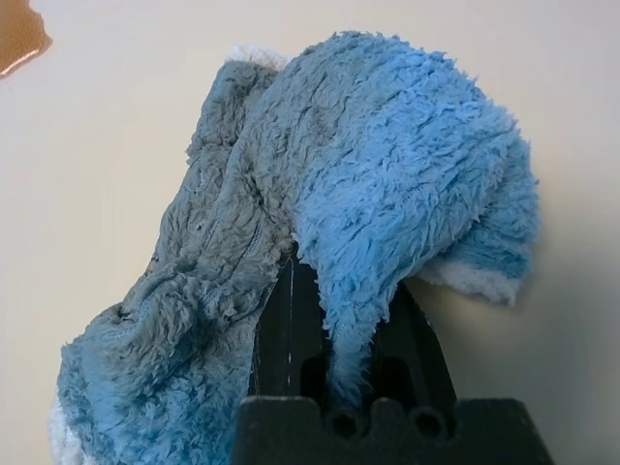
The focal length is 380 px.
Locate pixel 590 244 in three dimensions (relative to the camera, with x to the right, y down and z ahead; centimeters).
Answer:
(8.0, 0.3, 10.6)

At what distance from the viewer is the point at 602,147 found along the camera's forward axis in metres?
0.111

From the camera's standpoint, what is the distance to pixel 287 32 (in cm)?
14.4

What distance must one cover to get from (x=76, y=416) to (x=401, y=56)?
0.114m

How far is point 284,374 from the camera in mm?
72

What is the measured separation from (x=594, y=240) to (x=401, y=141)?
69mm

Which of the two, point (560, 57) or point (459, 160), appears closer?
point (459, 160)

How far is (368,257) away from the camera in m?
0.076

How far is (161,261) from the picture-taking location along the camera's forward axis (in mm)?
111

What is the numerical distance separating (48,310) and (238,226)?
8.5 centimetres

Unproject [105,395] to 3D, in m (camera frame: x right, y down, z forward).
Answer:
(-0.044, 0.036, 0.084)

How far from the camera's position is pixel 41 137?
6.17 inches

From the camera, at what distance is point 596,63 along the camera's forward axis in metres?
0.117

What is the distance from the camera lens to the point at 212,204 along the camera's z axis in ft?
0.365

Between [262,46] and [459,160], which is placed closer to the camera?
[459,160]

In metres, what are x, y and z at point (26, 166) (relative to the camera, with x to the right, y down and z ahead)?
(-0.114, -0.027, 0.154)

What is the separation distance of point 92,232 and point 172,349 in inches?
3.03

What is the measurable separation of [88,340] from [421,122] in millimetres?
90

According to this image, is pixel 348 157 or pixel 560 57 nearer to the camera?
pixel 348 157

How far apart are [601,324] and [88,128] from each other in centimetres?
18.7

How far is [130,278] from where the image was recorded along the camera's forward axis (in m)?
0.132
